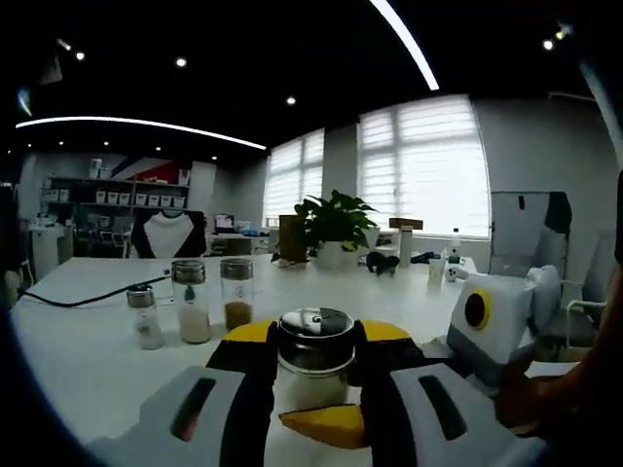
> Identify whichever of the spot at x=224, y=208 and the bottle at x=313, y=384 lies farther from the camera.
The spot at x=224, y=208.
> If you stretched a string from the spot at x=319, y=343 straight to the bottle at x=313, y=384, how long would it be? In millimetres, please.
27 millimetres.
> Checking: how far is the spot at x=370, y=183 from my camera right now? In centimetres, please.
261.6 centimetres.
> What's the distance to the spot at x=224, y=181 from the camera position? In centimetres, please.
495.0 centimetres.
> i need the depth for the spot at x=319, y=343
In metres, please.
0.094 metres.
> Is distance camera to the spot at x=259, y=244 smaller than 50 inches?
No.
